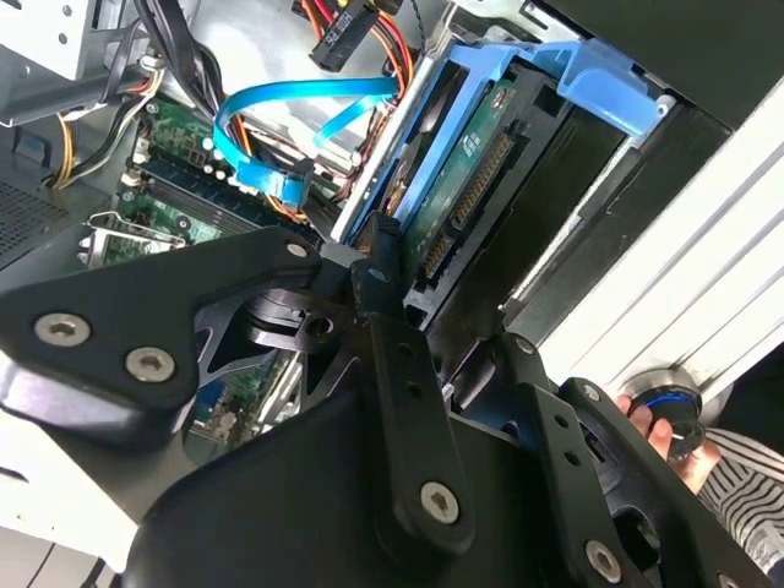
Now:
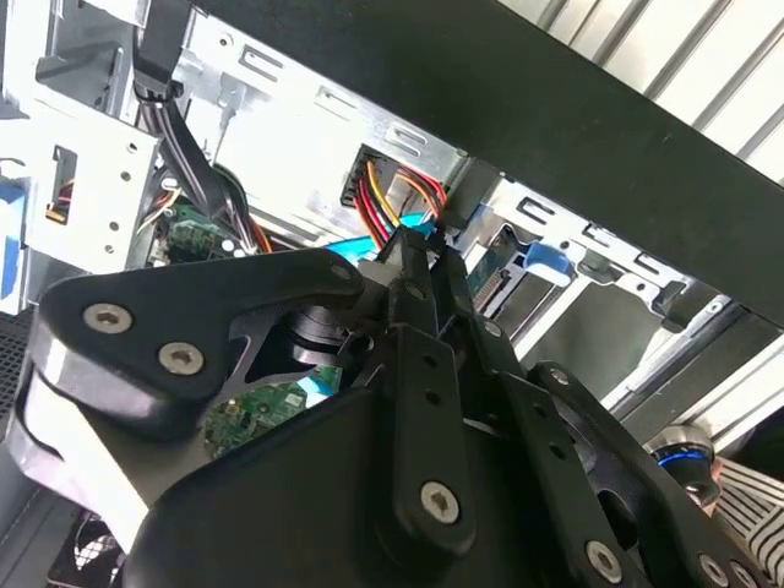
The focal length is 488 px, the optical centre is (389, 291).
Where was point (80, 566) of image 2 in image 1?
hidden
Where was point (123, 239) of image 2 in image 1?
[76, 26]
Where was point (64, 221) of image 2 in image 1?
[19, 6]
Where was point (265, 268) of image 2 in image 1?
on the gripper
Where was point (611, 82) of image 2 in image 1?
out of view
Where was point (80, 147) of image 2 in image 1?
out of view
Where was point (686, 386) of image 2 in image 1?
[636, 204]
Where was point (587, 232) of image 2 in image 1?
[524, 11]
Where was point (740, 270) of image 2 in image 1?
[680, 51]
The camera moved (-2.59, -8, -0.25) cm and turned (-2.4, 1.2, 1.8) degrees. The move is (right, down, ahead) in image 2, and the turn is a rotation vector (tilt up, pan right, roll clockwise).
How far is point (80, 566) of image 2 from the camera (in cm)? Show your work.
Match in image 1: hidden, so can't triangulate
Depth by eye ≈ 32.7 cm
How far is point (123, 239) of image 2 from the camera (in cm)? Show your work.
Match in image 1: (76, 26)
Lens distortion: small
With the camera's turn undone = (76, 26) rotated by (2.4, -1.2, -1.8) degrees = (45, 5)
Parallax in y = 5 - 239 = -234 px
Pixels from centre = 5 - 291 = -286 px
Depth = (focal length · move down - pixels from centre · move ahead) / parallax = (488 · (-8) - (-286) · (-0.25)) / (-234) = (-3904 - 71.5) / (-234) = -3975.5 / (-234) = 17.0 cm
